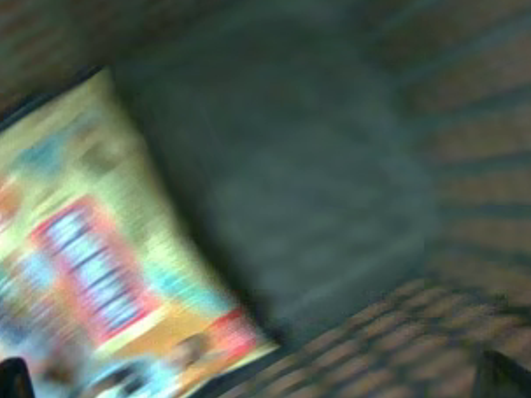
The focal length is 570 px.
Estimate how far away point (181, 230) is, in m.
0.388
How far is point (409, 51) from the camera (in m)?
0.359
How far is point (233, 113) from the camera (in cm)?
39.7
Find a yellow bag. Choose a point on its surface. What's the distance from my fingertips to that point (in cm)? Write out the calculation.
Where the fingertips would meet: at (251, 387), depth ~ 9.5 cm
Yellow bag: at (48, 204), depth ~ 35.1 cm
Ahead = object depth - fingertip depth = 35.1 - 9.5 = 25.6 cm
Right of the fingertips ~ -12.8 cm
Down from the fingertips ~ -2.2 cm
Straight-line distance = sqrt(ahead**2 + right**2 + down**2) = sqrt(25.6**2 + (-12.8)**2 + (-2.2)**2) = 28.7 cm
